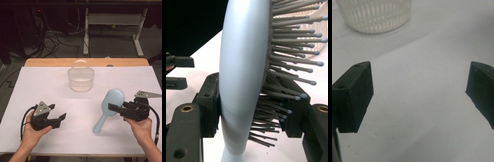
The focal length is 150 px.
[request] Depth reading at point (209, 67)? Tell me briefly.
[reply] 434 millimetres, roughly.
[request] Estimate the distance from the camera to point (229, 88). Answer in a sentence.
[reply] That's 68 millimetres.
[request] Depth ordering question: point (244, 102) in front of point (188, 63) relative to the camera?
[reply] yes
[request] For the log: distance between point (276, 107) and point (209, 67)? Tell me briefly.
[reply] 373 millimetres
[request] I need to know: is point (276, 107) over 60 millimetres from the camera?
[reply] yes
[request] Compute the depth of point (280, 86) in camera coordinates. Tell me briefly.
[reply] Around 83 millimetres.
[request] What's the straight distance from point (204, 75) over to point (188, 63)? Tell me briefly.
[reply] ~106 millimetres
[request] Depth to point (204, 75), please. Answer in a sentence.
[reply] It's roughly 413 millimetres from the lens.
